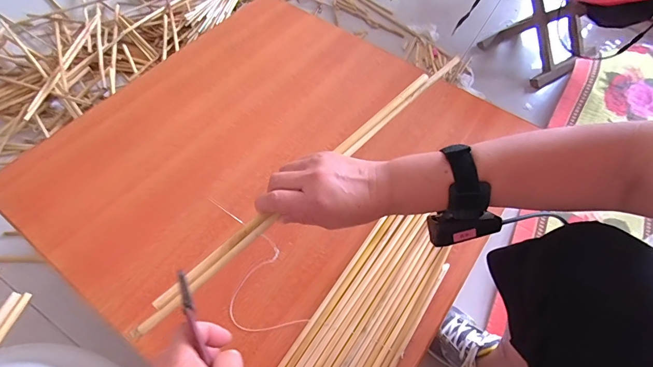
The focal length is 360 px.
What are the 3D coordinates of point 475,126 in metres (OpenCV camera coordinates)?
(0.285, -0.110, 0.698)

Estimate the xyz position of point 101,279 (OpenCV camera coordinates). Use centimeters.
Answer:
(-31.0, 13.3, 50.4)

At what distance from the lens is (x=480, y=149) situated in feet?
1.150

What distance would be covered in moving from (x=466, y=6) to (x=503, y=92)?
521 mm

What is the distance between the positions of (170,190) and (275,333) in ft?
0.933

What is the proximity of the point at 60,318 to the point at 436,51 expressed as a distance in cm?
118.1

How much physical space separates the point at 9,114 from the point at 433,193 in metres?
1.129

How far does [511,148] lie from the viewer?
1.097ft

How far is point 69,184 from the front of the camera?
0.577m

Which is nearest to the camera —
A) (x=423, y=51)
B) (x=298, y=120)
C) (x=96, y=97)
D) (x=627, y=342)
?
(x=627, y=342)

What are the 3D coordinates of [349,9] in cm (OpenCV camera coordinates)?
(7.9, -59.7, 125.3)

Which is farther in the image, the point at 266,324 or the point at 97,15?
the point at 97,15

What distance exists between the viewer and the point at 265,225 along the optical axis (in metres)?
0.369

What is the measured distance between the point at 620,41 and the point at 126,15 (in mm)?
1715

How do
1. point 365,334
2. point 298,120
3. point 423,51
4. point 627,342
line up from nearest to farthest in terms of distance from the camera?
point 627,342, point 365,334, point 298,120, point 423,51

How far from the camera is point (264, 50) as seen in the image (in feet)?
2.527

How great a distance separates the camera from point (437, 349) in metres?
0.664

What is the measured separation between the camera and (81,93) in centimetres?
99.3

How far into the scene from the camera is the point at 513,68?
1.130 m

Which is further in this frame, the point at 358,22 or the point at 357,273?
the point at 358,22

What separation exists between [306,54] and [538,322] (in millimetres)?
629

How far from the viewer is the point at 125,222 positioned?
1.821ft

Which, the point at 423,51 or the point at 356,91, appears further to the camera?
the point at 423,51
